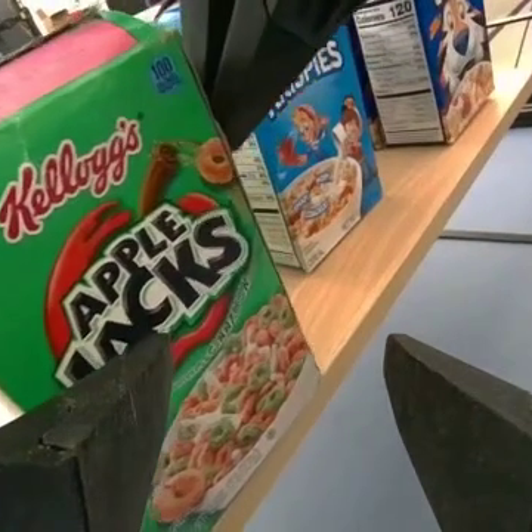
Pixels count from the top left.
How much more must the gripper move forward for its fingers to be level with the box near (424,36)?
169 mm

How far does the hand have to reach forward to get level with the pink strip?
12 mm

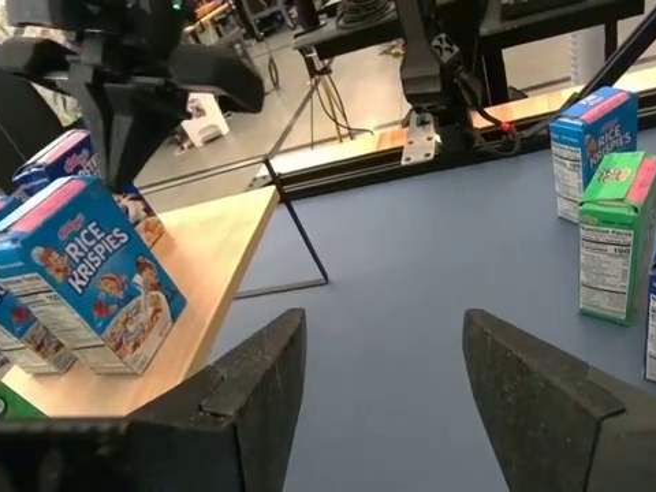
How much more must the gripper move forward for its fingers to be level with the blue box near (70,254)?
152 mm

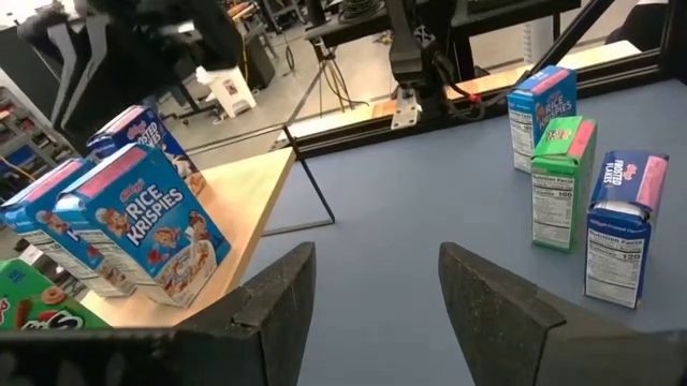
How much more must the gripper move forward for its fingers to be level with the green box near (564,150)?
206 mm

